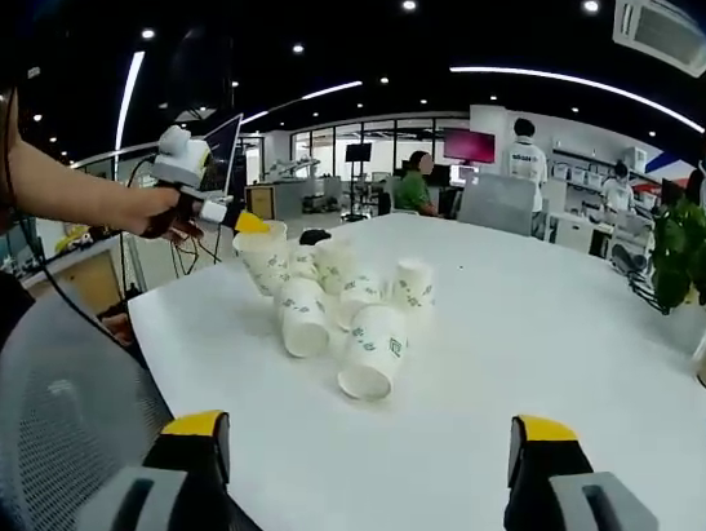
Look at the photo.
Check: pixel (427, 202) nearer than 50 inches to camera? No
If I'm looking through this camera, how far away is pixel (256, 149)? About 5361 millimeters
